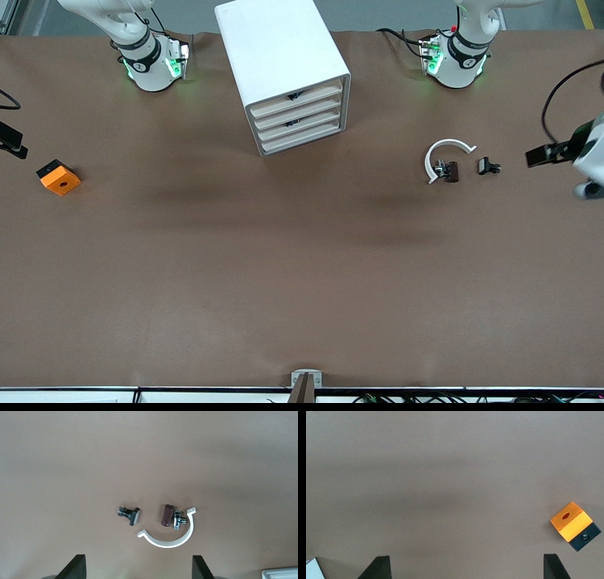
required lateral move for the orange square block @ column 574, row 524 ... right
